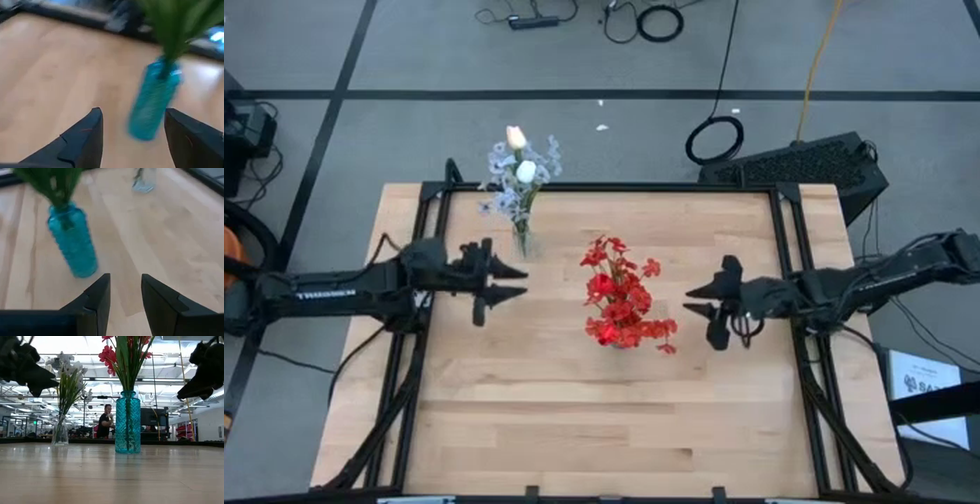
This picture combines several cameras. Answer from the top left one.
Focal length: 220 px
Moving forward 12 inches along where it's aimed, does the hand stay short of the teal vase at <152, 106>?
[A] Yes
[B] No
B
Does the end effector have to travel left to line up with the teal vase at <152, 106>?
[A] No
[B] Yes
A
